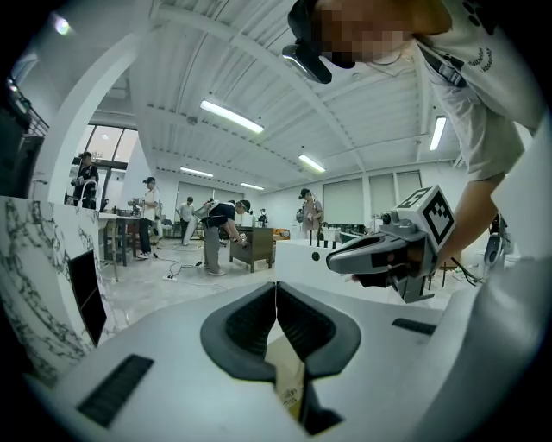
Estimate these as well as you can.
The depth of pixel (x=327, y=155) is 12.0 feet.
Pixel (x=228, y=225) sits 6.2 feet from the camera.
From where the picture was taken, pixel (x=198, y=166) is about 13.4 feet away.
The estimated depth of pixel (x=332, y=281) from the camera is 4.3 feet.
